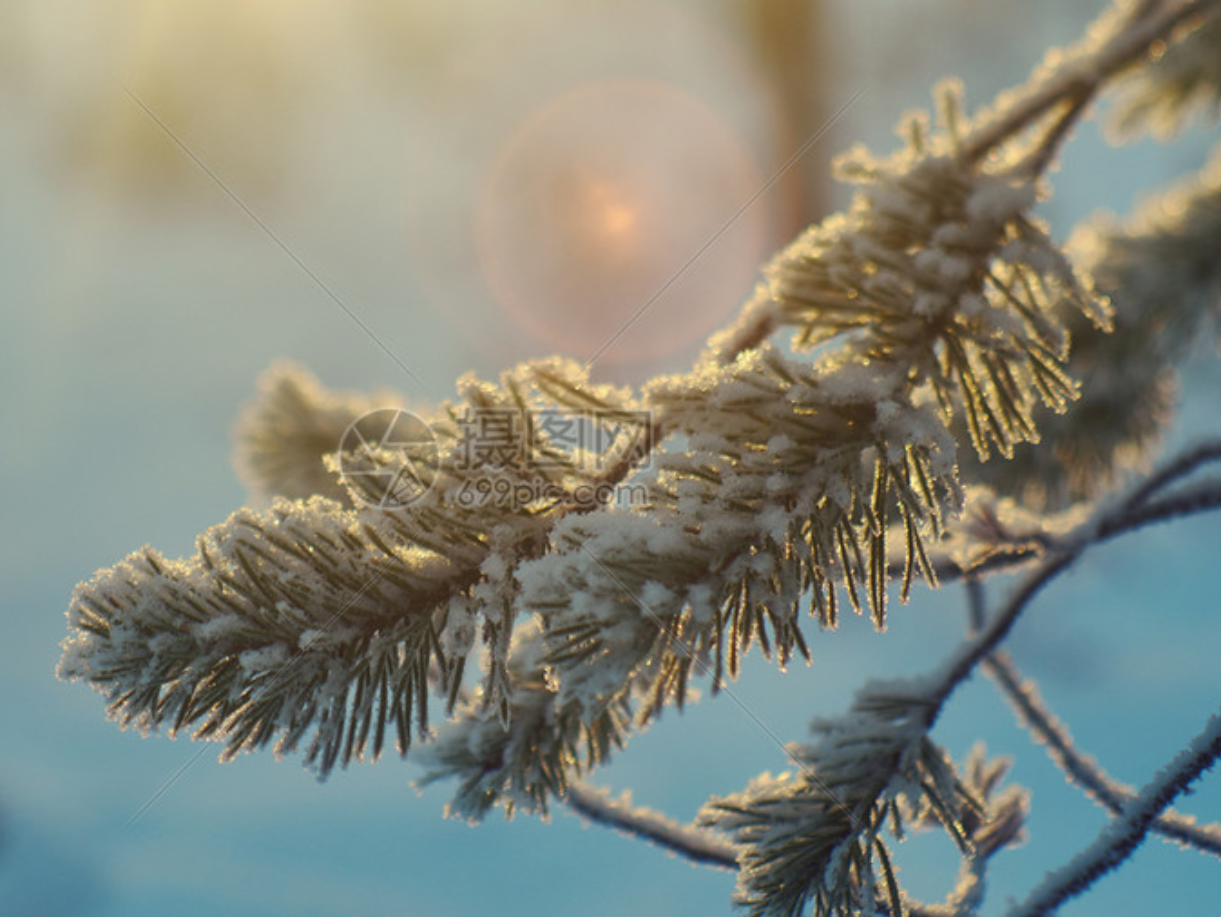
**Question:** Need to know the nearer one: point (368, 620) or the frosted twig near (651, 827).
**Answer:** Point (368, 620) is nearer the lens.

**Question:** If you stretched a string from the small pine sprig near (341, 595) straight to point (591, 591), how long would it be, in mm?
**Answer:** Around 57 mm.

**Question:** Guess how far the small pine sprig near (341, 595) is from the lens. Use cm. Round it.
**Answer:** The small pine sprig near (341, 595) sits about 23 cm away.

